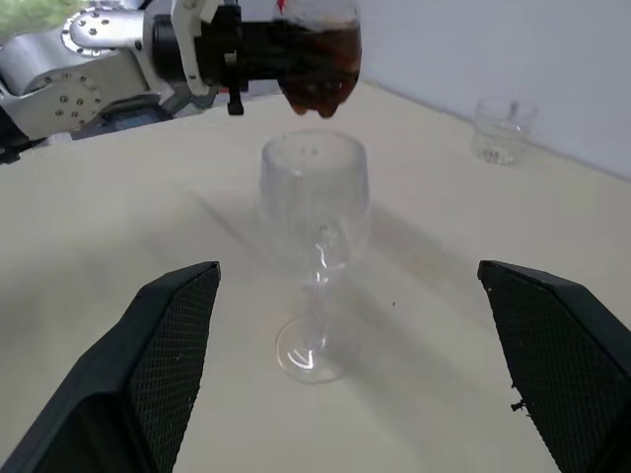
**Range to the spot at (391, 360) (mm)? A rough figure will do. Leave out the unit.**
319

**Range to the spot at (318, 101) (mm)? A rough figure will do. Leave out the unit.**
330

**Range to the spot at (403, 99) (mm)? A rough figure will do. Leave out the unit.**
784

